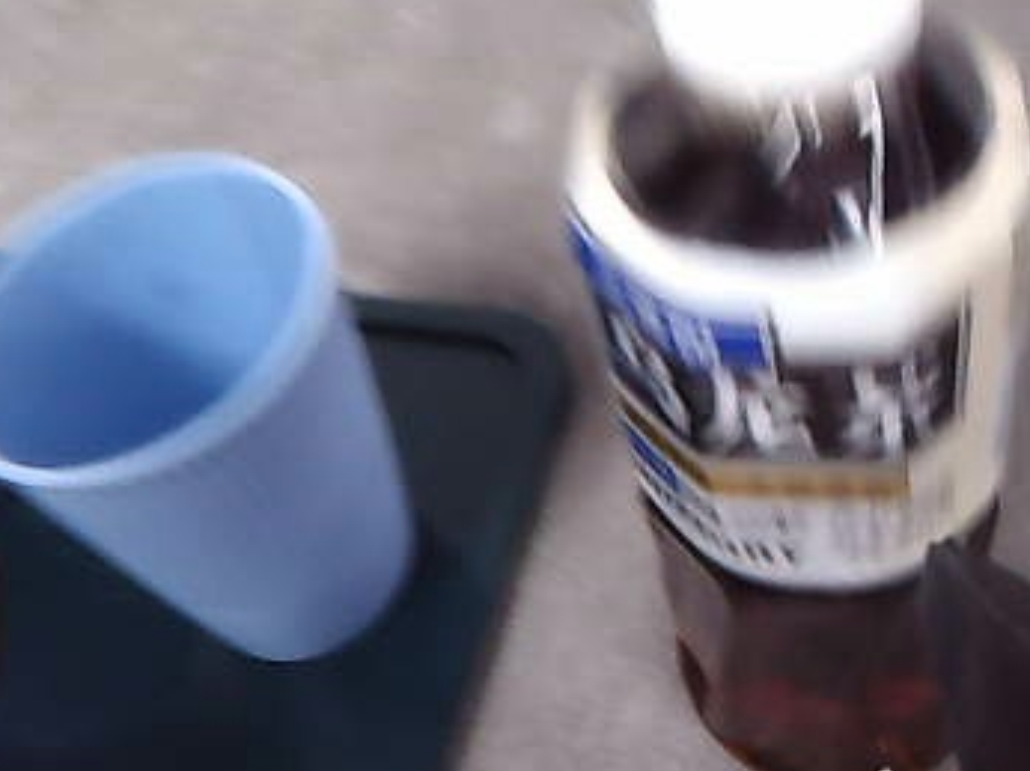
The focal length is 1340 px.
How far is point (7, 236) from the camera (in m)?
0.454
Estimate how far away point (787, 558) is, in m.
0.199
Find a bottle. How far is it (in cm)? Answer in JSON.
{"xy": [805, 189], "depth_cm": 15.6}
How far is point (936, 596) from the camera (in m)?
0.118
